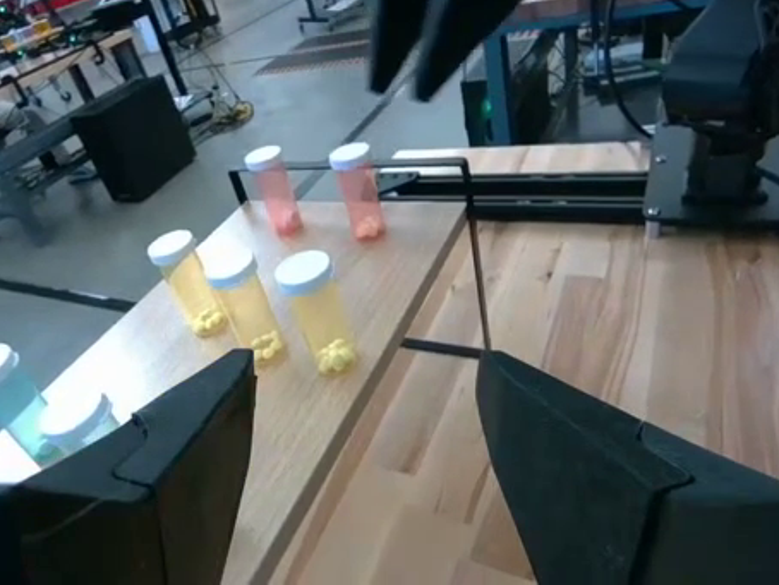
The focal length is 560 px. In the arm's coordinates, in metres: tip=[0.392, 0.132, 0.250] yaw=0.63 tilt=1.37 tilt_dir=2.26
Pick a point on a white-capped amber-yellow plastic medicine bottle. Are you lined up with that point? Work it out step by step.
White-capped amber-yellow plastic medicine bottle: at (306, 270)
Spot straight below the gripper: below the image
Gap right in the image ≈ -0.033 m
Gap up in the image ≈ 0.134 m
Image right, in the arm's axes = (cos(yaw), sin(yaw)) = (cos(0.63), sin(0.63)) = (0.808, 0.589)
Image up, in the arm's axes = (-sin(yaw), cos(yaw)) = (-0.589, 0.808)
Move = gap right × image right + gap up × image up = -0.033 × (0.808, 0.589) + 0.134 × (-0.589, 0.808) = (-0.106, 0.089) m
Goal = tip + move = (0.392, 0.132) + (-0.106, 0.089) = (0.286, 0.221) m
Length of the move = √((-0.106)² + 0.089²) = 0.138 m
Lined up (within 0.02 m)? 0.138 ≥ 0.02, so no
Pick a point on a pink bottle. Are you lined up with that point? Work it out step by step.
Pink bottle: at (350, 162)
Spot straight below the gripper: below the image
Gap right in the image ≈ -0.007 m
Gap up in the image ≈ 0.252 m
Image right, in the arm's axes = (cos(yaw), sin(yaw)) = (cos(0.63), sin(0.63)) = (0.808, 0.589)
Image up, in the arm's axes = (-sin(yaw), cos(yaw)) = (-0.589, 0.808)
Move = gap right × image right + gap up × image up = -0.007 × (0.808, 0.589) + 0.252 × (-0.589, 0.808) = (-0.154, 0.199) m
Goal = tip + move = (0.392, 0.132) + (-0.154, 0.199) = (0.238, 0.331) m
Length of the move = √((-0.154)² + 0.199²) = 0.252 m
Lined up (within 0.02 m)? 0.252 ≥ 0.02, so no
